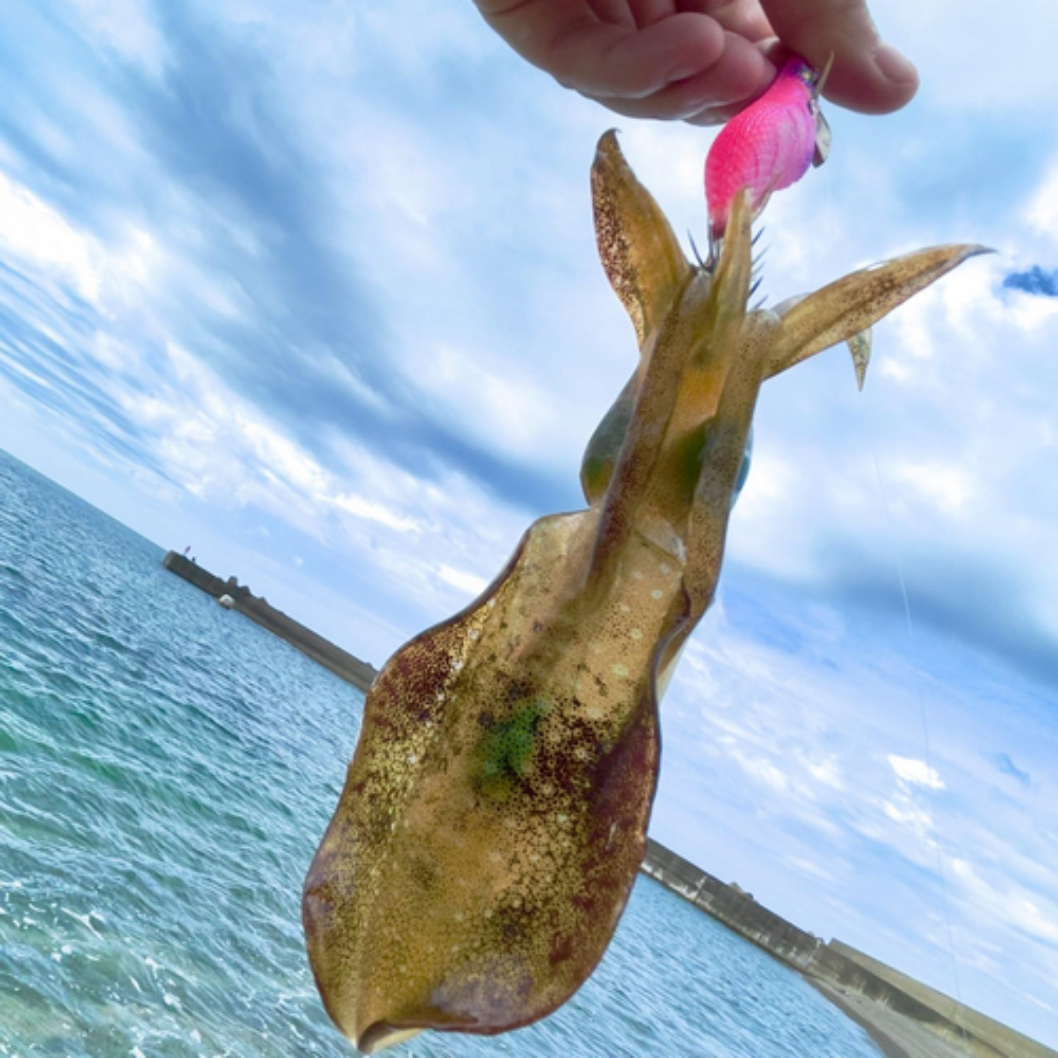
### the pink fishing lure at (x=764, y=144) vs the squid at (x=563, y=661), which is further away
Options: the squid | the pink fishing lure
the pink fishing lure

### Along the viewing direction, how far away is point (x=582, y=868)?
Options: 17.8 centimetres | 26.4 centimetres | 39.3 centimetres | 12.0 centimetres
39.3 centimetres

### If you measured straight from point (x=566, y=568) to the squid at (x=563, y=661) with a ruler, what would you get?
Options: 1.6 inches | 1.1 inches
1.1 inches

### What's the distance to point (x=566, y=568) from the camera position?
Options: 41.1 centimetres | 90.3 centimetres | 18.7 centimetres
41.1 centimetres

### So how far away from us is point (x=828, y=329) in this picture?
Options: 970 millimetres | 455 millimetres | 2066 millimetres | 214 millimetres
455 millimetres

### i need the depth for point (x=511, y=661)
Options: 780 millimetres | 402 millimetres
402 millimetres

